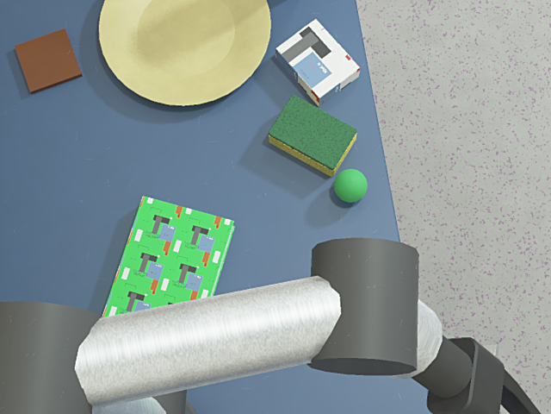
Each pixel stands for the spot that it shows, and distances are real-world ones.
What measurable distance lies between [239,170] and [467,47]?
1228 mm

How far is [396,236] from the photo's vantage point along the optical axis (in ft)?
4.682

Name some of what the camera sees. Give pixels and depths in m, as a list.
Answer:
- ball [350, 185]: 1.404 m
- tile [48, 61]: 1.496 m

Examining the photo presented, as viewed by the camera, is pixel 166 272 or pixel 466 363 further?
pixel 166 272

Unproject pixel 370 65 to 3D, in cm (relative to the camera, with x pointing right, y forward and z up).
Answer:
(21.8, 252.6, 32.3)

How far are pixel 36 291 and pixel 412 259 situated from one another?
659 mm

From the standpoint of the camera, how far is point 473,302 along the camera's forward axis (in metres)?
2.362

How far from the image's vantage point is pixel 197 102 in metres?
1.463

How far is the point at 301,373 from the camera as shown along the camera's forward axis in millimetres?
1377

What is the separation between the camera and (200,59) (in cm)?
150.0

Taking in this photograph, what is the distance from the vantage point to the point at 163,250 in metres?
1.399

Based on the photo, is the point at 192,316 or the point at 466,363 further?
the point at 466,363

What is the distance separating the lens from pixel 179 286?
1.385 m

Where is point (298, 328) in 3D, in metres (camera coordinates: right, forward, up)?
(0.018, 0.872, -0.096)

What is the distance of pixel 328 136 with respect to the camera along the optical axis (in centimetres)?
143.3

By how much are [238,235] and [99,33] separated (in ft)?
1.109

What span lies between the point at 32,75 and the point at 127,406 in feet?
2.065

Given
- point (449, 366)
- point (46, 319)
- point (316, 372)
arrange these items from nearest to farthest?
point (46, 319)
point (449, 366)
point (316, 372)
